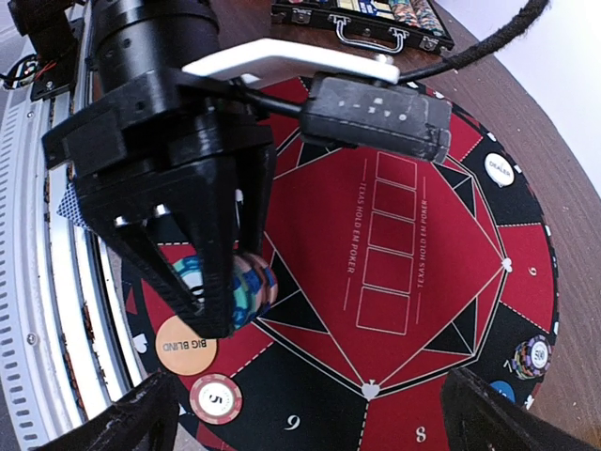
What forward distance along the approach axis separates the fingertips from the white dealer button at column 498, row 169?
29 cm.
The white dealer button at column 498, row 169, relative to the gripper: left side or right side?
Right.
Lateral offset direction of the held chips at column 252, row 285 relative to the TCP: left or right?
Left.
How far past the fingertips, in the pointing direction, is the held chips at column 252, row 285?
6 cm.
